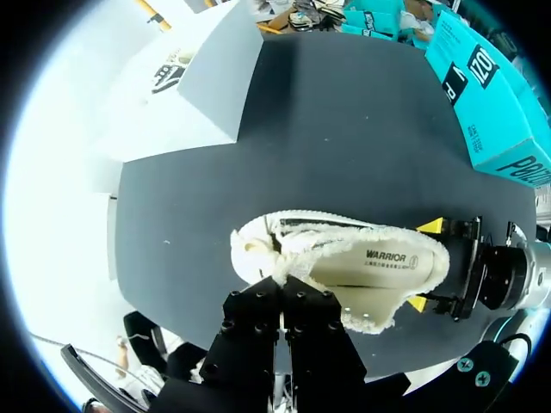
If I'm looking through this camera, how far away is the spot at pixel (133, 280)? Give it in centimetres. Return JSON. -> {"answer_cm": 31.2}
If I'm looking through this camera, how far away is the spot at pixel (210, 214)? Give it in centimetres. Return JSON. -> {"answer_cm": 26.4}
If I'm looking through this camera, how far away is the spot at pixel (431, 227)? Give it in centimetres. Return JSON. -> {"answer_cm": 16.2}
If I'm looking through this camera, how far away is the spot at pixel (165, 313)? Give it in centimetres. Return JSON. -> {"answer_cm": 28.0}
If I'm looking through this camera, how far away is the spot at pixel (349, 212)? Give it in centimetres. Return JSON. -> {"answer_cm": 21.8}
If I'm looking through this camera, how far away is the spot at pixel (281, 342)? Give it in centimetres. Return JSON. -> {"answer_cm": 22.2}
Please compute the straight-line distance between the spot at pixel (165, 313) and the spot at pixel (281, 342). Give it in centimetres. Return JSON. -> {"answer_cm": 24.9}
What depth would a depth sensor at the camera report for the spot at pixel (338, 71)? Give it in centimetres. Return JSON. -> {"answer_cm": 23.4}
